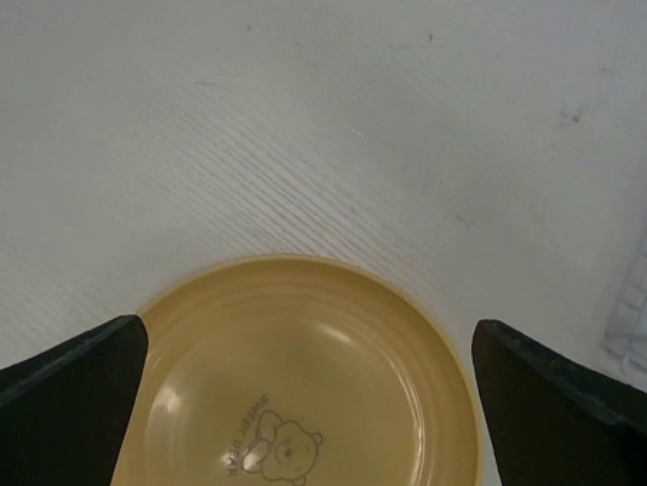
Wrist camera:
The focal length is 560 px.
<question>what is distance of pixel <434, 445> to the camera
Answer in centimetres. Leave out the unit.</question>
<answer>29</answer>
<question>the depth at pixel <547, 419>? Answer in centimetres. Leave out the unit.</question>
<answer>10</answer>
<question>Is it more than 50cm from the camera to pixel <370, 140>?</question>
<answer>nope</answer>
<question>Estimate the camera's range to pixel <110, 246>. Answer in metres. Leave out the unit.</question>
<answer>0.28</answer>
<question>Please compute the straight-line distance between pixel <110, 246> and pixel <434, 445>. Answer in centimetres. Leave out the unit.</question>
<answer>20</answer>
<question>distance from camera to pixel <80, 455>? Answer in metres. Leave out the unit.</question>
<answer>0.11</answer>
